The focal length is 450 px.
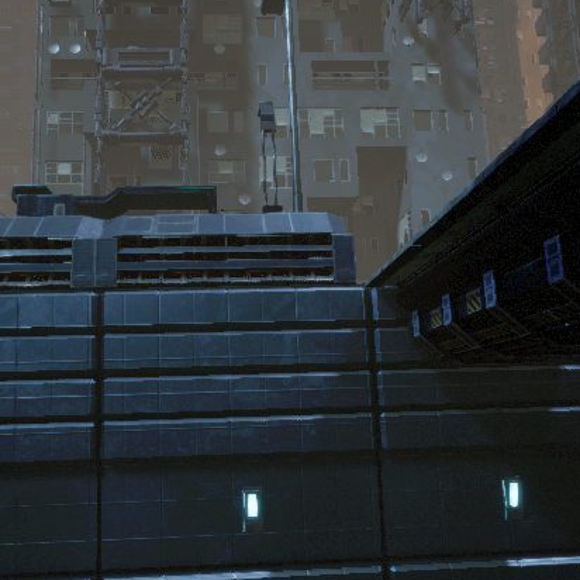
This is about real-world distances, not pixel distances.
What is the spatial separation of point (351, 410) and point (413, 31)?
27.7 metres

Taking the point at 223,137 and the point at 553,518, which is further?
the point at 223,137

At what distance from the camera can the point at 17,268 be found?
32.1 ft

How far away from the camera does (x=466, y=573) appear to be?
356 inches

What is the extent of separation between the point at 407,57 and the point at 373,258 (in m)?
11.8

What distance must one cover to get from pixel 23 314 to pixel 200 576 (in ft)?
21.9

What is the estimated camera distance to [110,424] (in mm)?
8872

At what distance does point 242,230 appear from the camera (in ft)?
35.8

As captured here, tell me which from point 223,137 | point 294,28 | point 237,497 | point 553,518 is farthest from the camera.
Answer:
point 294,28

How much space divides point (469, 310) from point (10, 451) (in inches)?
363

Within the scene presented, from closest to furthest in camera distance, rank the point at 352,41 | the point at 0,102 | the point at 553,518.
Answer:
the point at 553,518 < the point at 352,41 < the point at 0,102

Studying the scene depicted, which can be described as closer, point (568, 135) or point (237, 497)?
point (568, 135)

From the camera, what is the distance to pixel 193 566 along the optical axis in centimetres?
870

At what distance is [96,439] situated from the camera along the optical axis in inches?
349

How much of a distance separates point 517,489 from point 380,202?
24.6m

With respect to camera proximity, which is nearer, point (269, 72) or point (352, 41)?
point (269, 72)

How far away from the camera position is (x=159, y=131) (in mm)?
24838

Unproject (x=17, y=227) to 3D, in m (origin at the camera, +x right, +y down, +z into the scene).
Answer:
(-6.44, -1.45, 10.37)

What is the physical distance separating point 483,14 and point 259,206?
53597mm

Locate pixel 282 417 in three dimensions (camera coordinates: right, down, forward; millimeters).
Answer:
(-180, 2764, 9431)

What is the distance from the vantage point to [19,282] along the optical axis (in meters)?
9.75

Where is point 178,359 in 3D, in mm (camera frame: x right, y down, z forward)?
(-2426, 1520, 9409)

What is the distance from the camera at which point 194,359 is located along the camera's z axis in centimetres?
946
